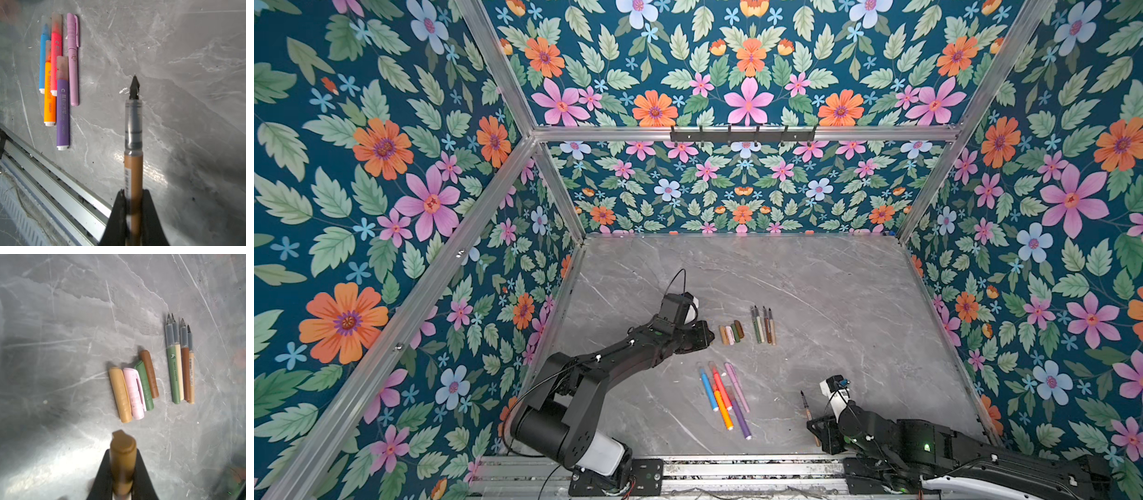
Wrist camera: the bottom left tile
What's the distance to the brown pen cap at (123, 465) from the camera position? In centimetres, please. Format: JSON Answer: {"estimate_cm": 6.3}
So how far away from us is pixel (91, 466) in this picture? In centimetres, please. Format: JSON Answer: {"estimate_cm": 13.8}
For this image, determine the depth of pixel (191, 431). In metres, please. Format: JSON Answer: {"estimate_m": 0.243}
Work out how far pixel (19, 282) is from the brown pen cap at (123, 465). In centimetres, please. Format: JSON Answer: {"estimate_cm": 13.9}
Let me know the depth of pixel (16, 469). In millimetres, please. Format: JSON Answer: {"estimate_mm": 104}
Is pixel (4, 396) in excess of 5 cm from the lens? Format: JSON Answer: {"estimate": true}
